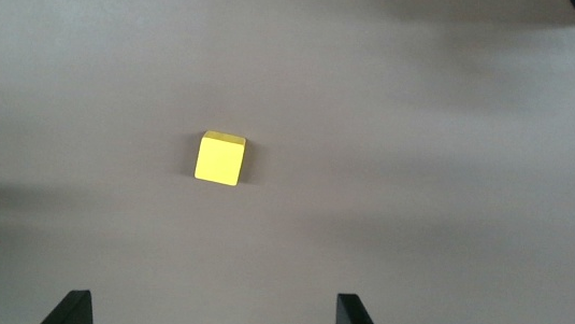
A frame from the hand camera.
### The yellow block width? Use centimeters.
5.3cm

